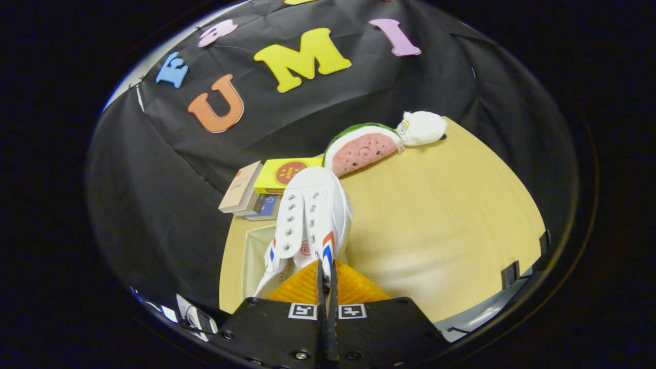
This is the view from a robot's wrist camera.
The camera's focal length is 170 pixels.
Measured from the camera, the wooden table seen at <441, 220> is 34 centimeters away.
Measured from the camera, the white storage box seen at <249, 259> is 30 centimeters away.
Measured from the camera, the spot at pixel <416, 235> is 35 centimeters away.
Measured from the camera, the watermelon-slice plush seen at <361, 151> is 52 centimeters away.
